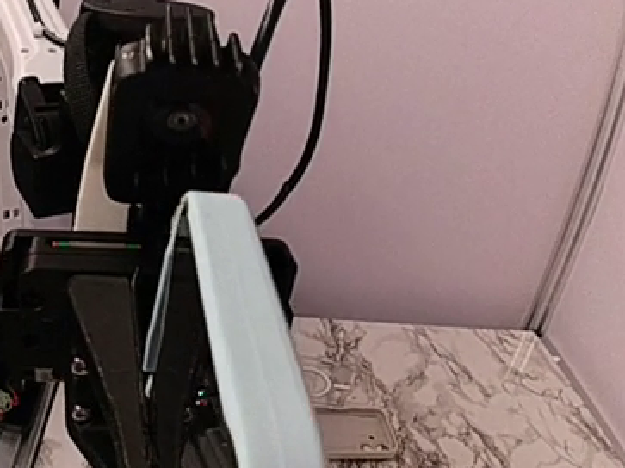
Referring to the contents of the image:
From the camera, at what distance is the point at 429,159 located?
83.7 cm

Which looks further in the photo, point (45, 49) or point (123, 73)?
point (45, 49)

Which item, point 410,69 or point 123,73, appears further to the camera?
point 410,69

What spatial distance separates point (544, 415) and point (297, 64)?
0.568 metres

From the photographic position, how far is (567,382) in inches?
32.02

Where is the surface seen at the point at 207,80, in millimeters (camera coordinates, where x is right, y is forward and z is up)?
(-24, 135, 36)

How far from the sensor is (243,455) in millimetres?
63

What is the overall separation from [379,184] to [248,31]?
28.1cm

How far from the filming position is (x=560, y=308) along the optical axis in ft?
3.051

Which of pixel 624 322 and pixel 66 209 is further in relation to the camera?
pixel 624 322

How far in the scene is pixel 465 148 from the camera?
2.755 feet

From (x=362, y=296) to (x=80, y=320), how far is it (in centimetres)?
77.3

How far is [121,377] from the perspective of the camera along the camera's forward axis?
14.8cm

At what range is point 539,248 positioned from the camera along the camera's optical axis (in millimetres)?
938

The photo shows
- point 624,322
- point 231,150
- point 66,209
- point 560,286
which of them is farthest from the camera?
point 560,286

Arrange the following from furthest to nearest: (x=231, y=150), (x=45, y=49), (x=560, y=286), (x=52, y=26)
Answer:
(x=560, y=286), (x=52, y=26), (x=45, y=49), (x=231, y=150)

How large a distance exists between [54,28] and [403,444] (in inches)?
21.70

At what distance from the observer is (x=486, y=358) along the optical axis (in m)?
0.838

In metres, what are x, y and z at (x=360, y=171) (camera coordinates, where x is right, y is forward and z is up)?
(0.068, 0.825, 0.087)

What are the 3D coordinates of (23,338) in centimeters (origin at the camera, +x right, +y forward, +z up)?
(-9.7, 18.2, -3.5)

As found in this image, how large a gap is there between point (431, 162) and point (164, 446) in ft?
2.449

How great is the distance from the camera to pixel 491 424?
70.2 centimetres

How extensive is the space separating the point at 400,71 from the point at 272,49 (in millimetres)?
174
